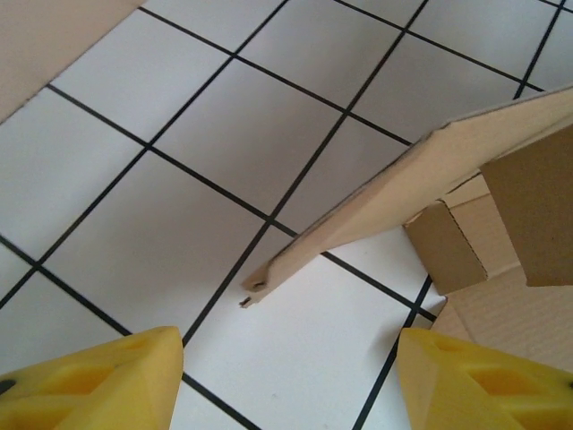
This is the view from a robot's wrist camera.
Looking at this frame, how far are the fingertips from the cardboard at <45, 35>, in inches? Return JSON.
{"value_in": 10.8}
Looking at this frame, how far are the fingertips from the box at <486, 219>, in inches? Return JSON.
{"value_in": 7.3}
